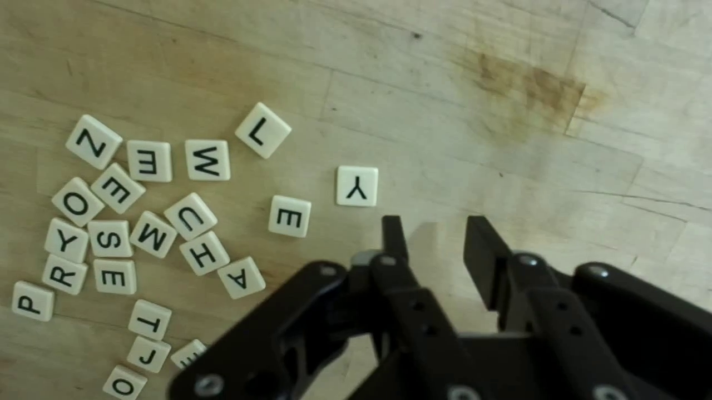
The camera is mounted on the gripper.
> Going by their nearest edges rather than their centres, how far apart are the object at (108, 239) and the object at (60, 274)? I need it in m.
0.01
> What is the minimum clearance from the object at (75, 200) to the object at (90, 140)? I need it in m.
0.01
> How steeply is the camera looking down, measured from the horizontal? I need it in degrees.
71
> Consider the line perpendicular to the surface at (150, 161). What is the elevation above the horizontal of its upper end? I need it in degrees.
89
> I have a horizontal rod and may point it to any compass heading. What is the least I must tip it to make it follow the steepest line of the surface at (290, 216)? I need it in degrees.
2
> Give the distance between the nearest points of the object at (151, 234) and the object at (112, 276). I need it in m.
0.01
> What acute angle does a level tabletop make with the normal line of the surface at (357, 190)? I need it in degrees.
85
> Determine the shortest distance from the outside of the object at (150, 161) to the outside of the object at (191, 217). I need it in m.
0.01
